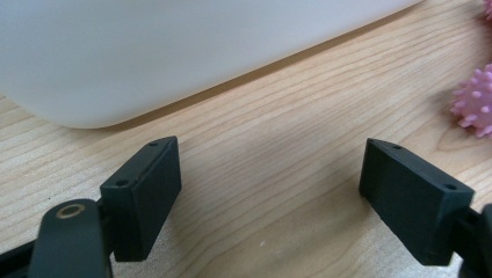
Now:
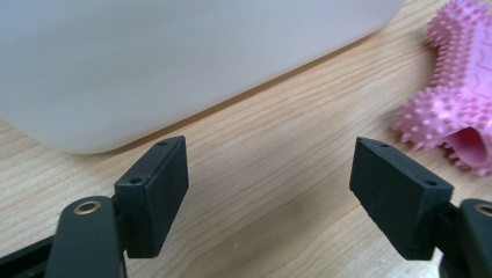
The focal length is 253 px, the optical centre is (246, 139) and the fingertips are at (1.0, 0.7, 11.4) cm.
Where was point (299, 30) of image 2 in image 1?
out of view
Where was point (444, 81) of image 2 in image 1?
out of view
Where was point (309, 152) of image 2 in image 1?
[347, 135]
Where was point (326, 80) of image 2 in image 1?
[364, 55]
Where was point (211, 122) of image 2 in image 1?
[232, 98]
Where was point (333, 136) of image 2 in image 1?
[376, 118]
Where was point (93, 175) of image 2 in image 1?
[91, 154]
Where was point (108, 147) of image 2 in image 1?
[110, 121]
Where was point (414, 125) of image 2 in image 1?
[485, 105]
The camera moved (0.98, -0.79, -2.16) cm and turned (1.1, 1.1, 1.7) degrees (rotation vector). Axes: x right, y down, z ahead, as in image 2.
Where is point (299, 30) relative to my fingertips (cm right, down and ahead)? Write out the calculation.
Same point in image 1: out of view, so can't triangulate
Estimated depth ≈ 12.9 cm
Right of the camera = (x - centre x) × depth / focal length = (299 - 246) × 12.9 / 253 = 2.7 cm
Down from the camera = (y - centre y) × depth / focal length = (30 - 139) × 12.9 / 253 = -5.6 cm
Offset = (right, down, depth) - fingertips = (2.7, -5.6, 12.9) - (1.0, 0.7, 11.4) = (1.7, -6.3, 1.5) cm
Between the fingers? no
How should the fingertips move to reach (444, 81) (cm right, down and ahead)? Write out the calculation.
Same point in image 1: out of view, so can't triangulate
Estimated depth ≈ 13.7 cm
Right of the camera ≈ 10.9 cm
Down from the camera ≈ -3.2 cm
Offset = (right, down, depth) - fingertips = (10.9, -3.2, 13.7) - (1.0, 0.7, 11.4) = (9.9, -3.9, 2.3) cm
Between the fingers? no
